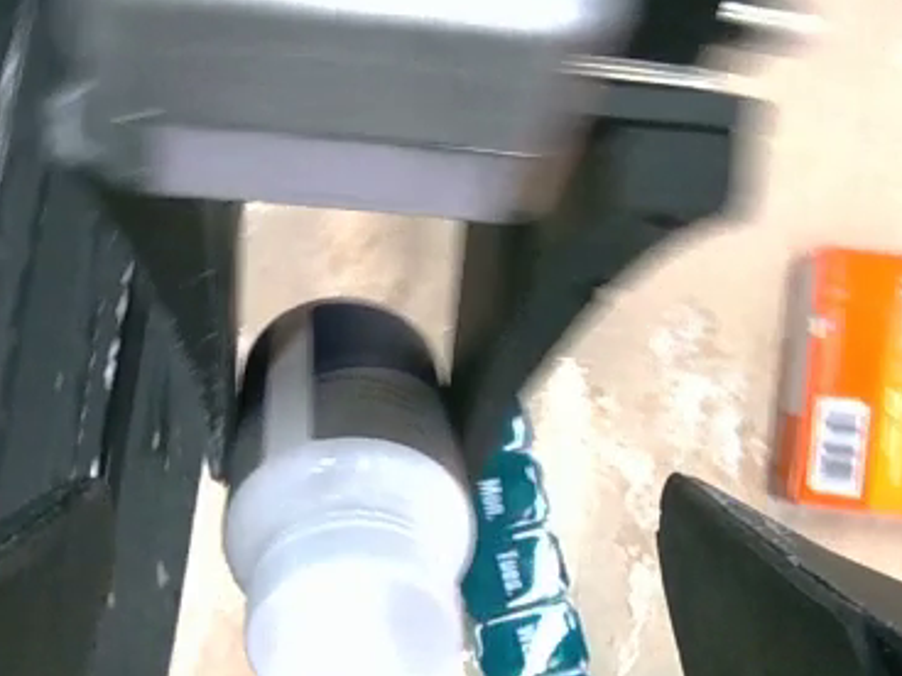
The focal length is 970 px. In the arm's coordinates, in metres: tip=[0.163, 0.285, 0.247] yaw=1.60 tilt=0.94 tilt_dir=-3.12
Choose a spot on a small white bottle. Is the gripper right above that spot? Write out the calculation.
Small white bottle: at (351, 513)
Spot straight below the gripper: (386, 488)
Error right in the picture ≈ -0.006 m
Error up in the picture ≈ -0.004 m
Picture right, in the arm's axes = (cos(yaw), sin(yaw)) = (cos(1.60), sin(1.60)) = (-0.029, 1.000)
Picture up, in the arm's axes = (-sin(yaw), cos(yaw)) = (-1.000, -0.029)
Move = error right × picture right + error up × picture up = -0.006 × (-0.029, 1.000) + (-0.004) × (-1.000, -0.029) = (0.004, -0.006) m
New position = tip + move = (0.163, 0.285) + (0.004, -0.006) = (0.167, 0.279) m
Distance to move = √(0.004² + (-0.006)²) = 0.007 m
Lined up (within 0.02 m)? 0.007 < 0.02, so yes
